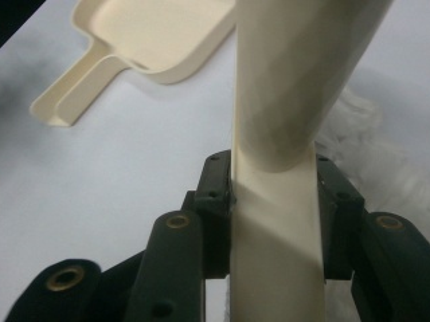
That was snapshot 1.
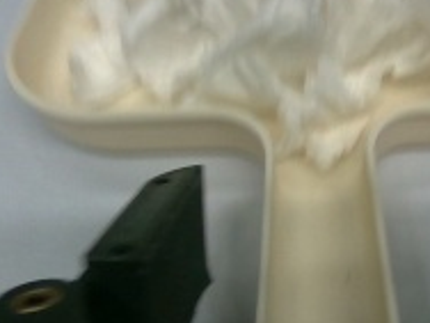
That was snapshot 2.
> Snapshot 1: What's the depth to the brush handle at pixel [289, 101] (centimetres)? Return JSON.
{"result_cm": 5.8}
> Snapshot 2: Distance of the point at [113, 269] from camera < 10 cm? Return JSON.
{"result": true}
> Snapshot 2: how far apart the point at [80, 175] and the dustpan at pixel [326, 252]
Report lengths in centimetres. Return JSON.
{"result_cm": 7.6}
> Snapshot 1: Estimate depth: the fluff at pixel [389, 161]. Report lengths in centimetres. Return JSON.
{"result_cm": 14.5}
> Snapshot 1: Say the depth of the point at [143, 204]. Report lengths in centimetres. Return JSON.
{"result_cm": 19.9}
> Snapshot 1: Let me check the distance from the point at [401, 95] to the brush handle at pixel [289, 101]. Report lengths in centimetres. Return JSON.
{"result_cm": 13.7}
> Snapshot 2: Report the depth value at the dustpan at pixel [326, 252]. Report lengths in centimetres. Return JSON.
{"result_cm": 10.0}
